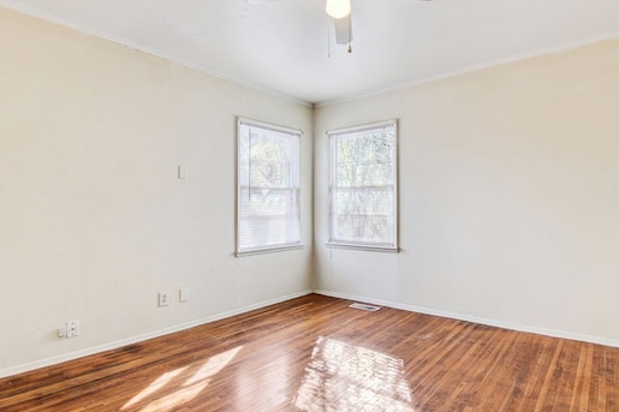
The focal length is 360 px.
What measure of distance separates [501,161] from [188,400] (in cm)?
335

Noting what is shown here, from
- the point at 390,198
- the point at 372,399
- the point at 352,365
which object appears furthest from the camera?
the point at 390,198

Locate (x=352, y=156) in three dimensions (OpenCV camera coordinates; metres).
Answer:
(0.57, -0.64, 4.72)

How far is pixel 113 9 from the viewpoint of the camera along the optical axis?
2.72m

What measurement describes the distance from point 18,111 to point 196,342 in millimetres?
2257

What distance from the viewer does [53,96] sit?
9.44 feet

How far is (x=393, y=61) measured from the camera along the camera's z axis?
3.58 m

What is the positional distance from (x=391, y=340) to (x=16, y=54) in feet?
12.1

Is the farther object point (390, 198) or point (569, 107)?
point (390, 198)

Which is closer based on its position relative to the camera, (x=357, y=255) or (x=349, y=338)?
(x=349, y=338)

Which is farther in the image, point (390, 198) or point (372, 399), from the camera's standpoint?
point (390, 198)

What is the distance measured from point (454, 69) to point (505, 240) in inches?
72.5

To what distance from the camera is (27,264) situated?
9.04 ft

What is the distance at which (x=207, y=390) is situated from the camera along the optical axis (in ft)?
7.95

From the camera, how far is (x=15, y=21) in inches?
106

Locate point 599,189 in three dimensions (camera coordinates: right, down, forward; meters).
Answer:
(2.49, -0.14, 3.01)

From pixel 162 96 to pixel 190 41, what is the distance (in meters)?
0.61

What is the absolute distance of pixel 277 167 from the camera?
183 inches

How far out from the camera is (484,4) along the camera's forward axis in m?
2.52

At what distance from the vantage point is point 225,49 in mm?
3371

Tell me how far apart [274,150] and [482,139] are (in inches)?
94.9

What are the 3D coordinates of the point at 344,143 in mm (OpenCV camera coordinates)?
(471, -830, 4812)

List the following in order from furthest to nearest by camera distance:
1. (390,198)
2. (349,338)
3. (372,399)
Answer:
(390,198) → (349,338) → (372,399)
